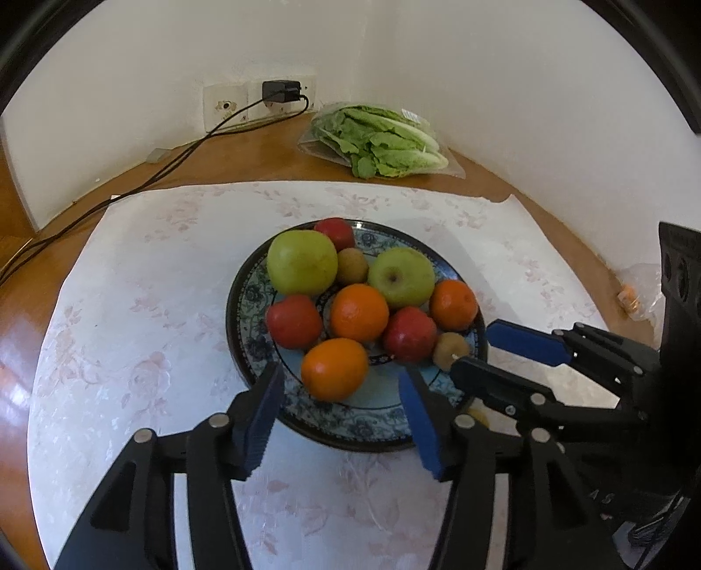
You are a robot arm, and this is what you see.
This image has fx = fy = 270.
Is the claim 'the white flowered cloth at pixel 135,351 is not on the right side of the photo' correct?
Yes.
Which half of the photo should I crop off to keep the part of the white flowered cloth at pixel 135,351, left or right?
Right.
